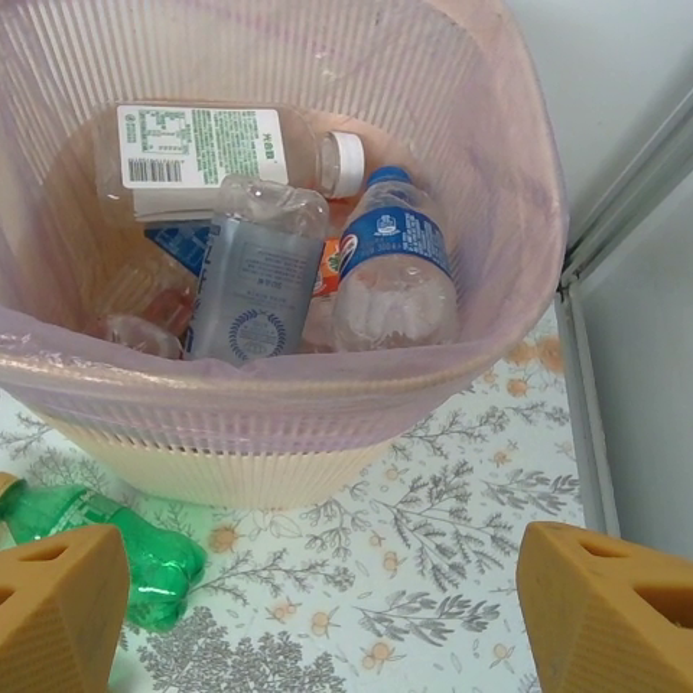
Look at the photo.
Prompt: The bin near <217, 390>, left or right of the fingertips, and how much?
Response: 3.0 centimeters to the left

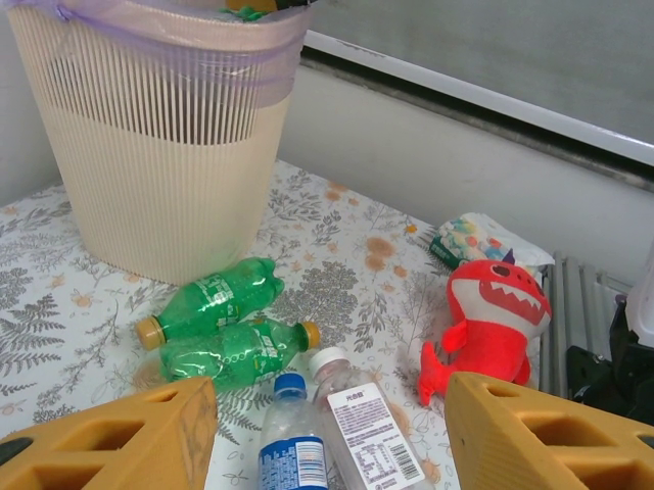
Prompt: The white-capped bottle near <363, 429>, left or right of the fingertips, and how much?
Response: 3.2 centimeters to the right

